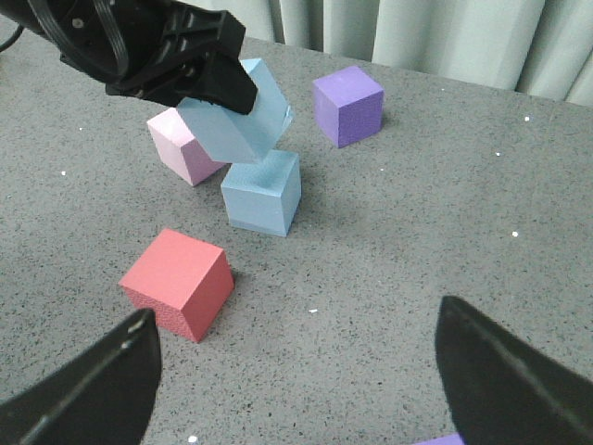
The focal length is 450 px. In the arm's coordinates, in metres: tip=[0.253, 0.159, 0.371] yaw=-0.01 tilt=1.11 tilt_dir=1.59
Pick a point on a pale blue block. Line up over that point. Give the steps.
Pale blue block: at (232, 136)
Going straight down, the gripper lands: below the image
Gap right in the image: about -0.057 m
Gap up in the image: about 0.224 m
Image right, in the arm's axes = (cos(yaw), sin(yaw)) = (cos(-0.01), sin(-0.01)) = (1.000, -0.010)
Image up, in the arm's axes = (-sin(yaw), cos(yaw)) = (0.010, 1.000)
Move = gap right * image right + gap up * image up = -0.057 * (1.000, -0.010) + 0.224 * (0.010, 1.000) = (-0.055, 0.225) m
Target = tip + move = (0.253, 0.159) + (-0.055, 0.225) = (0.198, 0.384) m
Length of the move = sqrt((-0.055)^2 + 0.225^2) = 0.232 m
Lined up to begin with (within 0.02 m)? 0.232 >= 0.02, so no
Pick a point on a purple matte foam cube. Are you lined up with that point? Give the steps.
Purple matte foam cube: at (346, 96)
Going straight down, the gripper lands: below the image
Gap right in the image: about 0.044 m
Gap up in the image: about 0.378 m
Image right, in the arm's axes = (cos(yaw), sin(yaw)) = (cos(-0.01), sin(-0.01)) = (1.000, -0.010)
Image up, in the arm's axes = (-sin(yaw), cos(yaw)) = (0.010, 1.000)
Move = gap right * image right + gap up * image up = 0.044 * (1.000, -0.010) + 0.378 * (0.010, 1.000) = (0.048, 0.378) m
Target = tip + move = (0.253, 0.159) + (0.048, 0.378) = (0.301, 0.537) m
Length of the move = sqrt(0.048^2 + 0.378^2) = 0.381 m
Lined up (within 0.02 m)? 0.381 >= 0.02, so no
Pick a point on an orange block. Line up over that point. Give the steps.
Orange block: at (180, 278)
Going straight down, the gripper lands: below the image
Gap right in the image: about -0.108 m
Gap up in the image: about 0.152 m
Image right, in the arm's axes = (cos(yaw), sin(yaw)) = (cos(-0.01), sin(-0.01)) = (1.000, -0.010)
Image up, in the arm's axes = (-sin(yaw), cos(yaw)) = (0.010, 1.000)
Move = gap right * image right + gap up * image up = -0.108 * (1.000, -0.010) + 0.152 * (0.010, 1.000) = (-0.106, 0.153) m
Target = tip + move = (0.253, 0.159) + (-0.106, 0.153) = (0.147, 0.312) m
Length of the move = sqrt((-0.106)^2 + 0.153^2) = 0.186 m
Lined up to begin with (within 0.02 m)? 0.186 >= 0.02, so no
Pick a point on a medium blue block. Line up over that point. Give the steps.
Medium blue block: at (260, 192)
Going straight down, the gripper lands: below the image
Gap right in the image: about -0.046 m
Gap up in the image: about 0.240 m
Image right, in the arm's axes = (cos(yaw), sin(yaw)) = (cos(-0.01), sin(-0.01)) = (1.000, -0.010)
Image up, in the arm's axes = (-sin(yaw), cos(yaw)) = (0.010, 1.000)
Move = gap right * image right + gap up * image up = -0.046 * (1.000, -0.010) + 0.240 * (0.010, 1.000) = (-0.044, 0.240) m
Target = tip + move = (0.253, 0.159) + (-0.044, 0.240) = (0.209, 0.399) m
Length of the move = sqrt((-0.044)^2 + 0.240^2) = 0.244 m
Lined up to begin with (within 0.02 m)? 0.244 >= 0.02, so no
